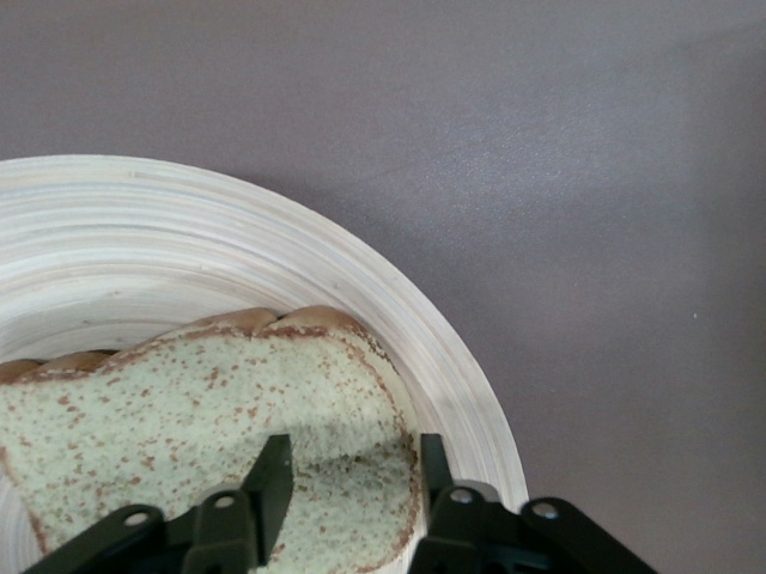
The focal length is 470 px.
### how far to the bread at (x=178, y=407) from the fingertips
62 mm in a straight line.

